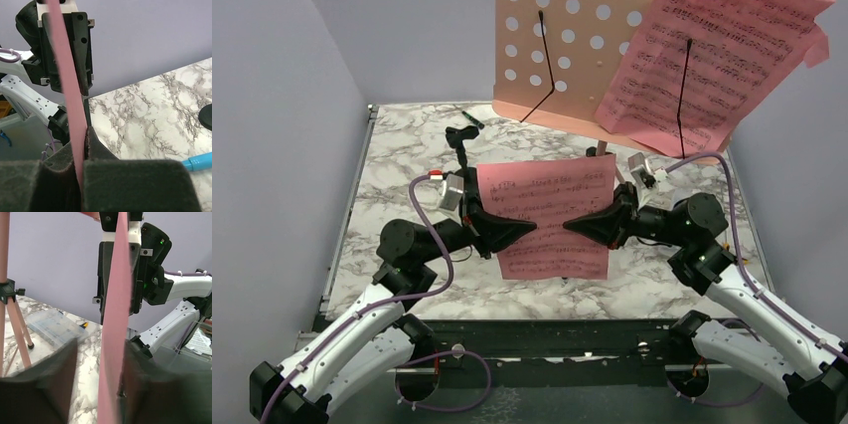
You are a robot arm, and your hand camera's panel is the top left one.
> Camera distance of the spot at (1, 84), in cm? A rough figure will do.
49 cm
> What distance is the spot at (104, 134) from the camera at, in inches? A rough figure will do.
24 in
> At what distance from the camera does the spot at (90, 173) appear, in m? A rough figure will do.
0.03 m
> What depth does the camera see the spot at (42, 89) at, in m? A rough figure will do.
0.79 m
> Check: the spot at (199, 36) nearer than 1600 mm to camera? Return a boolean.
True
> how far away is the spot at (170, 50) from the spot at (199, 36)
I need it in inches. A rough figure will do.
5 in
